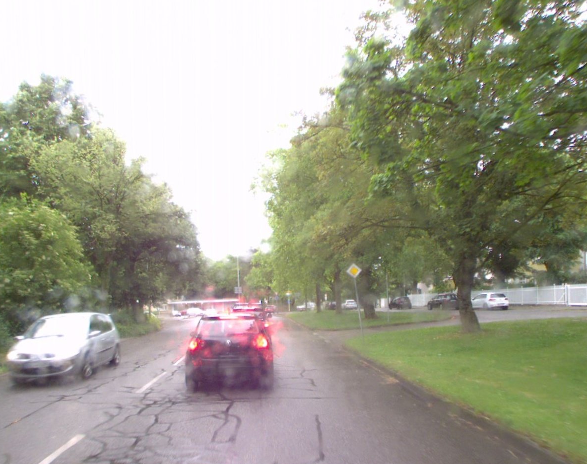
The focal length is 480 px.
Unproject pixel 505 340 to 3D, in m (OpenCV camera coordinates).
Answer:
(6.38, 3.31, 14.95)

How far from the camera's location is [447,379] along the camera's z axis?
9177mm

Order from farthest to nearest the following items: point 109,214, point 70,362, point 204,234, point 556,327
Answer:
point 204,234 → point 109,214 → point 556,327 → point 70,362

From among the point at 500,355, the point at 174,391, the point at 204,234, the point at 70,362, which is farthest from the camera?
the point at 204,234

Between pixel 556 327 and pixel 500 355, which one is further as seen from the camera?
pixel 556 327

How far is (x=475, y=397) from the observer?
7133mm

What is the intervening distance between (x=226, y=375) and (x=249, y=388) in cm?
62

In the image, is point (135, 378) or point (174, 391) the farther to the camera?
point (135, 378)

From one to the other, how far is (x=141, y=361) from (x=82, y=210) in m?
15.1

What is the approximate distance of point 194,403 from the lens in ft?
25.6

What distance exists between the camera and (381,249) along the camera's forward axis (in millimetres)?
29119

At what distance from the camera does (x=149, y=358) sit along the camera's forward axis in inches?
597

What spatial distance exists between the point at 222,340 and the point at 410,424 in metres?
3.71

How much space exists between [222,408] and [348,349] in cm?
986

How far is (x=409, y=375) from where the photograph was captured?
9810 millimetres

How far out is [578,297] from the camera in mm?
37635

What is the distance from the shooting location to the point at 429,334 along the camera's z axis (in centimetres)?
1916

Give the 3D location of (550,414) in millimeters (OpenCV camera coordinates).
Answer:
(3060, 2170, 5821)

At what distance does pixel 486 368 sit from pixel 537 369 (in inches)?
38.3

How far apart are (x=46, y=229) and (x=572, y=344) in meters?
16.7

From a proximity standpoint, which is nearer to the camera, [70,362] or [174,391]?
[174,391]

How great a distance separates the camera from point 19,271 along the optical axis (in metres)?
16.2

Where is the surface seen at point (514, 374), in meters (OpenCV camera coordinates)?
(4.04, 2.62, 9.00)
